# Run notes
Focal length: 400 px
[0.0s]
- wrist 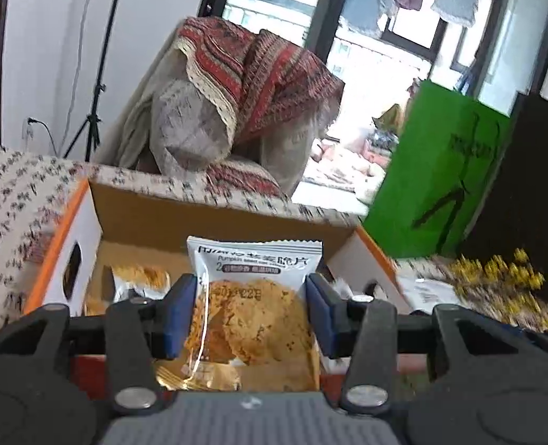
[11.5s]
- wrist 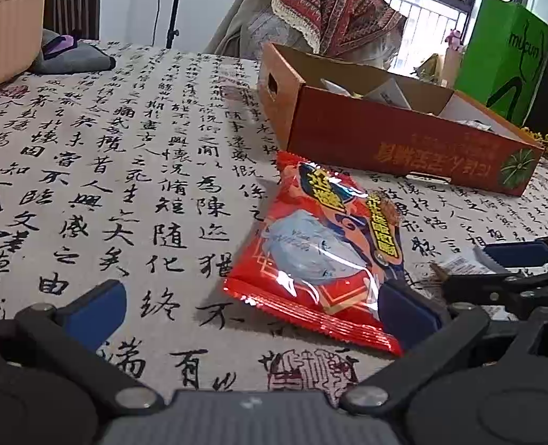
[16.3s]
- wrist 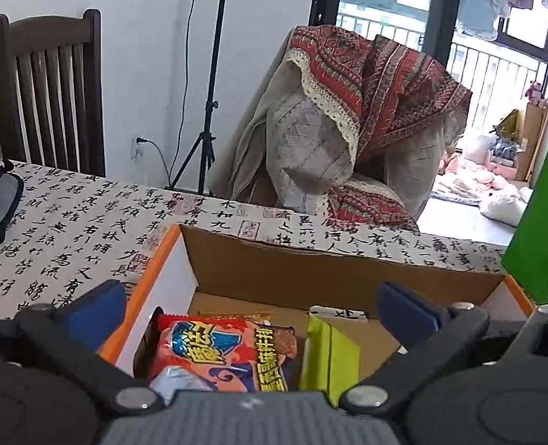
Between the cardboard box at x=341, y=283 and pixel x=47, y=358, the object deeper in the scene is the cardboard box at x=341, y=283.
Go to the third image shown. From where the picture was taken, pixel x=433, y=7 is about 1.61 m away.
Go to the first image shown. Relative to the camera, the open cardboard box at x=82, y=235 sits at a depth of 0.35 m.
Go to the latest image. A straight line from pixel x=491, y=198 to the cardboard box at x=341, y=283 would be 2.86 m long.
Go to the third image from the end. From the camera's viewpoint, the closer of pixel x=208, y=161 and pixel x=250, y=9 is pixel x=208, y=161.
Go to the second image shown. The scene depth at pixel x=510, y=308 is 0.18 m.
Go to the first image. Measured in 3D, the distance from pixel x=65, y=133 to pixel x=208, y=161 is 0.99 m.
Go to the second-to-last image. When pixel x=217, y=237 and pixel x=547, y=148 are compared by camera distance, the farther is pixel x=547, y=148.
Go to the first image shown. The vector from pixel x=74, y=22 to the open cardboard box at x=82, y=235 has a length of 1.57 m.
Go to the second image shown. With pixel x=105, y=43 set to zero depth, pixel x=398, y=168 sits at -0.23 m.
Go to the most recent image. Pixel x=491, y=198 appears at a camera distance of 2.71 m.
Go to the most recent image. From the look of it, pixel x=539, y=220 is 0.44 m from the camera.
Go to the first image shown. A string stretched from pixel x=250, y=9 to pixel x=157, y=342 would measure 2.87 m.
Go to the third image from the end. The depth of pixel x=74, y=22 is 1.43 m.
